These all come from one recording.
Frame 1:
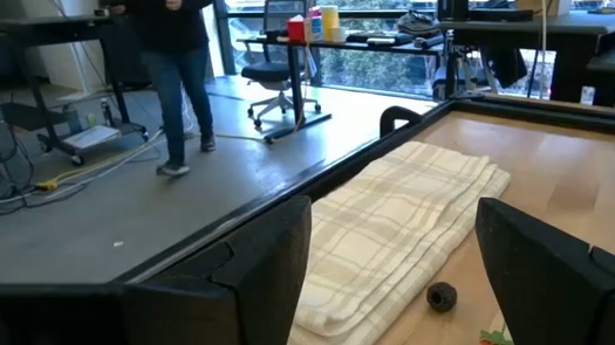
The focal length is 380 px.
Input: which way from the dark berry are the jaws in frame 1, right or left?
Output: left
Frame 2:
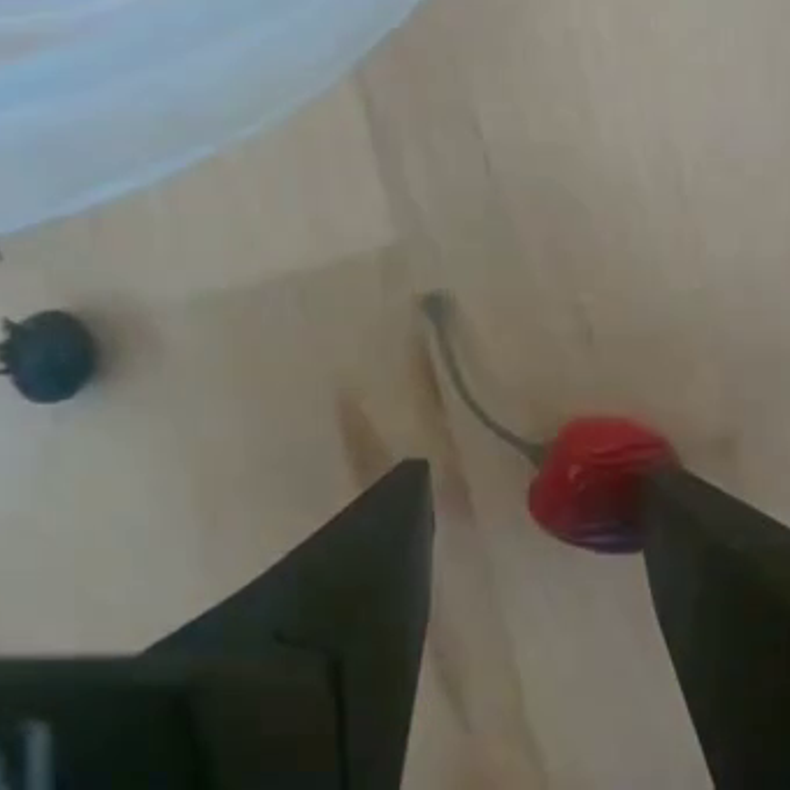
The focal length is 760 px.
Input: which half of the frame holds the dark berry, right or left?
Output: left
